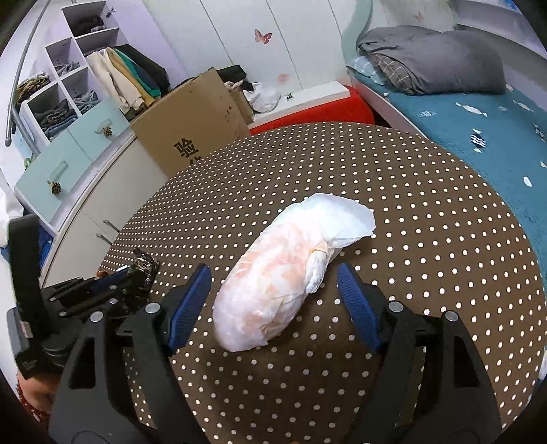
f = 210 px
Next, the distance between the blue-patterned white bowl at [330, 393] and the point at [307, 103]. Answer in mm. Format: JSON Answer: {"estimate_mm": null}
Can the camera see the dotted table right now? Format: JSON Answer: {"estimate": true}
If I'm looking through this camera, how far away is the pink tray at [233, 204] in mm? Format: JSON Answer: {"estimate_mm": null}
